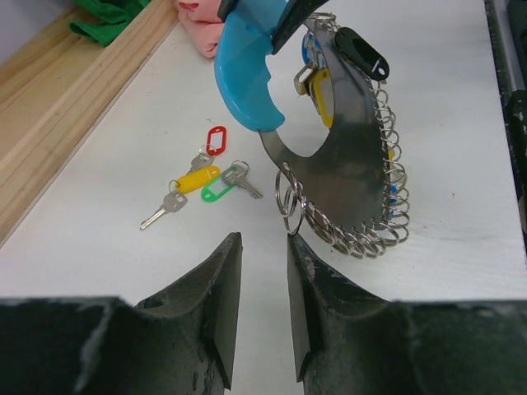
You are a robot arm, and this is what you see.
### An arrow drawn on the photo from the yellow tag at <323, 88> to the yellow-tagged key at <198, 178> points which way horizontally, right or left?
left

### If this photo were mirrored by mistake, on which side of the red tag at <216, 139> would the yellow tag at <323, 88> appear, left or right?
left

### If a point cloud filter discards everything beyond a cutoff distance, which of the yellow tag at <323, 88> or the silver key at <174, 202> could survive while the other is cut?
the yellow tag

### When painting this scene from back to front, would the red tag at <216, 139> be painted after the yellow tag at <323, 88>?
no

### Where would the silver key at <174, 202> land, top or bottom, once the image is given a quarter-turn clockwise?
top

### Scanning this photo from bottom to top, which do you reach first, the yellow-tagged key at <198, 178> or the yellow tag at <323, 88>?
the yellow-tagged key

